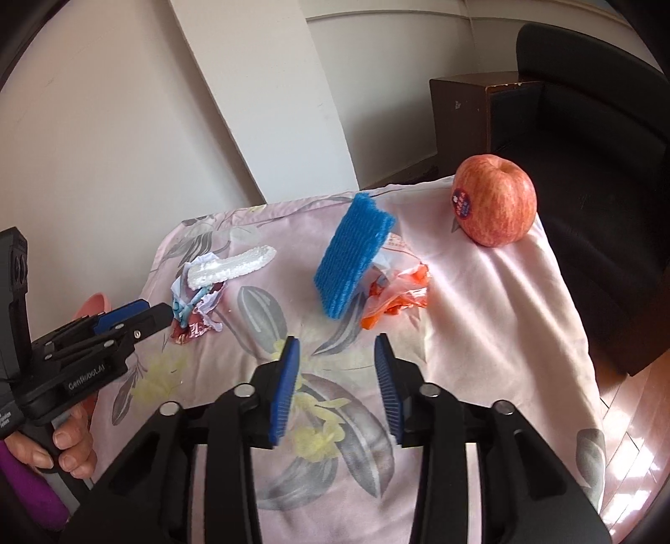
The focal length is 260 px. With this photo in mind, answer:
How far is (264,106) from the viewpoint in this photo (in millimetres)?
488

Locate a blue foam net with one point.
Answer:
(351, 255)

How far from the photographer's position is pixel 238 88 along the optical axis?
431 millimetres

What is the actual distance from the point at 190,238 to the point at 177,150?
15.10 inches

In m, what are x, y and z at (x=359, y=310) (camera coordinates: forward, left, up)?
(0.207, -0.018, -0.028)

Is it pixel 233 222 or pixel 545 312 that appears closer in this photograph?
pixel 545 312

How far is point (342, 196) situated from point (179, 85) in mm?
575

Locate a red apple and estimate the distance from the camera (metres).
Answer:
[494,201], 0.166 metres

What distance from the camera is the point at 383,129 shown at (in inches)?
36.63

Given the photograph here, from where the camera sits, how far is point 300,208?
0.981ft

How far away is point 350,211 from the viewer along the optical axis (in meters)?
0.191

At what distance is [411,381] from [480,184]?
163mm

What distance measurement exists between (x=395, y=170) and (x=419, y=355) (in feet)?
3.571

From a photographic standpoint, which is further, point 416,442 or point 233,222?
point 233,222

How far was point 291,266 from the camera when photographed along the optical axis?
0.259 metres

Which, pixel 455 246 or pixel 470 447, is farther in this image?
pixel 455 246

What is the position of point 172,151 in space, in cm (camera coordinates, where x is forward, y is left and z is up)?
(52.1, 43.4, 32.9)

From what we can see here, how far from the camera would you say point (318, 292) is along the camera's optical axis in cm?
22.9

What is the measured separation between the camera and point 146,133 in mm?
449

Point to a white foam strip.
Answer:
(232,265)

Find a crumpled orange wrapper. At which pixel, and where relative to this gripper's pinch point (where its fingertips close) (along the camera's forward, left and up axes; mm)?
[398, 299], offset (40, -40, 21)
